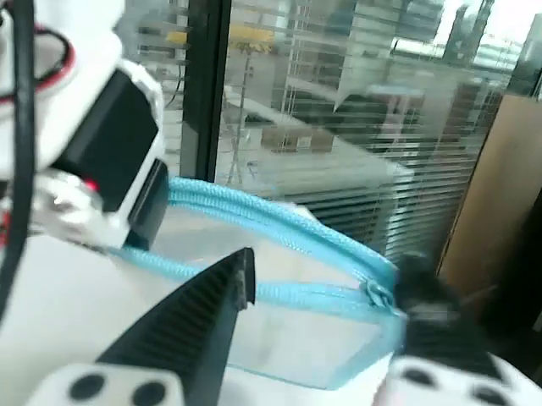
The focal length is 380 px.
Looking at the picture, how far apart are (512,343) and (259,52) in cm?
137.3

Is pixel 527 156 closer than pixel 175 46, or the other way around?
pixel 175 46

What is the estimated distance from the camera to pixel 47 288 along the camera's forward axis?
0.431m

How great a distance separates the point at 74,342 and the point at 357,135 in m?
0.604

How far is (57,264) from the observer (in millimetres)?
472

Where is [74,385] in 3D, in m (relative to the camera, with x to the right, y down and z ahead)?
(-0.038, 0.034, 0.071)

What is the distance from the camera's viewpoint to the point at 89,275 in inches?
18.20

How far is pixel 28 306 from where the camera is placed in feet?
1.321

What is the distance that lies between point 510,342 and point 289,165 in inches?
46.38

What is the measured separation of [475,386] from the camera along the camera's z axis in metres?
0.074

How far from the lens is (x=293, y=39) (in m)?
0.608

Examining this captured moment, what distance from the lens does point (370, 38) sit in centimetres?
67.6

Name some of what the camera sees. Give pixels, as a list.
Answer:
- pouch [288,331]

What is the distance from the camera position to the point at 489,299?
1.344 metres

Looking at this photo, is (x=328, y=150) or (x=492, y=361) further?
(x=328, y=150)

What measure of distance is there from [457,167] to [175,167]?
2.295ft

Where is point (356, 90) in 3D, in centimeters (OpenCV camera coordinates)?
(14.6, -21.3, 71.8)

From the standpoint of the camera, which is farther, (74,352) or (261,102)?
(261,102)
